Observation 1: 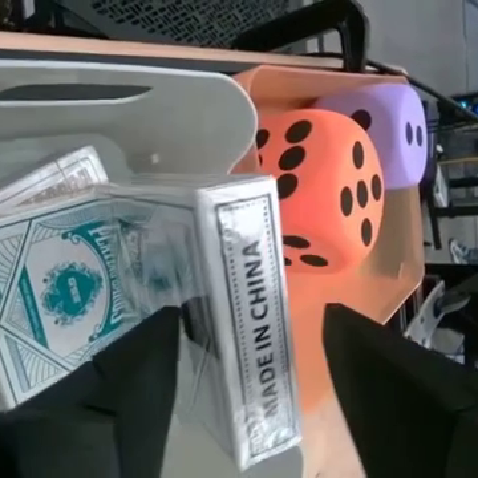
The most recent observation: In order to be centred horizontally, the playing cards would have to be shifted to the right.
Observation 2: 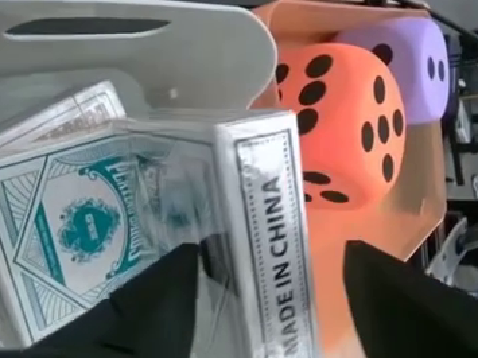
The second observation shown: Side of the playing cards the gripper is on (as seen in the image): right
